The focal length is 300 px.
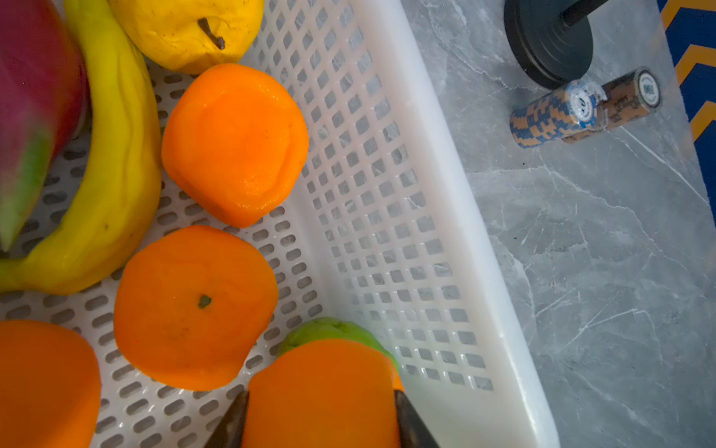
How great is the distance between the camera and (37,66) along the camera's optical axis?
0.344ft

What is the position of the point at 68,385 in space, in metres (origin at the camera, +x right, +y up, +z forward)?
(-0.114, -0.060, 0.104)

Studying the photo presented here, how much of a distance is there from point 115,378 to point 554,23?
1.527 feet

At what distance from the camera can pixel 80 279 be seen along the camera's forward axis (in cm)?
12.5

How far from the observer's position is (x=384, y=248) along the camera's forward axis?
0.148m

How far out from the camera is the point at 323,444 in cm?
7.0

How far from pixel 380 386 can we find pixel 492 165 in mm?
261

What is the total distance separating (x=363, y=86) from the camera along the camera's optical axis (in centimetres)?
13.2

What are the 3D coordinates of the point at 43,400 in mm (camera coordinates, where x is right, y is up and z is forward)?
(-115, -60, 95)

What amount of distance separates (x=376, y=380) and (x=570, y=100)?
289 millimetres

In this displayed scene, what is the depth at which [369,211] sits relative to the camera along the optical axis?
14.9cm

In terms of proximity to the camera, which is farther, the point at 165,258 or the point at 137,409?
the point at 137,409

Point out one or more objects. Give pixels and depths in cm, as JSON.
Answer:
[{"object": "banana", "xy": [111, 159], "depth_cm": 13.0}, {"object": "yellow fruit", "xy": [185, 13], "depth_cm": 13.1}, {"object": "white perforated basket", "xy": [460, 206], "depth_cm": 12.3}]

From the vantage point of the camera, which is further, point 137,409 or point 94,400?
point 137,409

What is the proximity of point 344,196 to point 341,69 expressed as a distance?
0.183ft

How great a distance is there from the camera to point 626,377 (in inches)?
13.44

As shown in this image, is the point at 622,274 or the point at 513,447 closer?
the point at 513,447

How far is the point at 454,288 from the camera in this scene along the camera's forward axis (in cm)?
13.0
